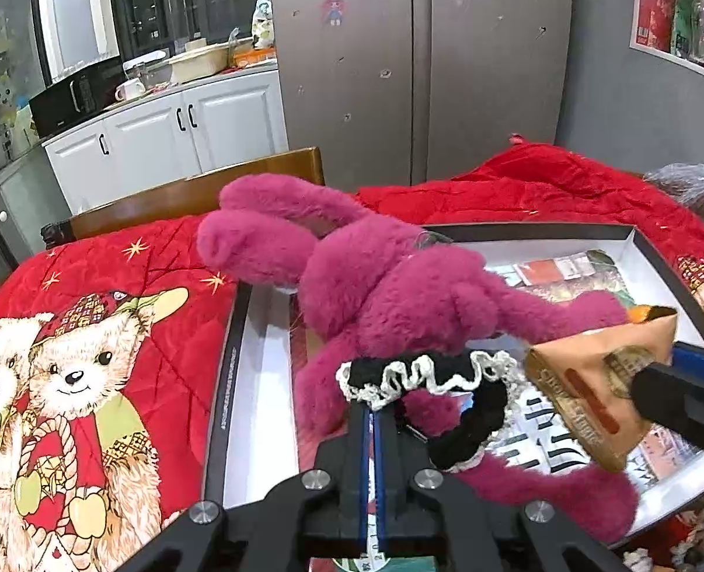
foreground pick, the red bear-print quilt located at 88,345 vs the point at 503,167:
the red bear-print quilt located at 88,345
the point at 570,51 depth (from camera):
33.6 inches
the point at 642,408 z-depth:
3.2 inches
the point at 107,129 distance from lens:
49.9 inches
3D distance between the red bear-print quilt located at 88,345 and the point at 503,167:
17.5 inches
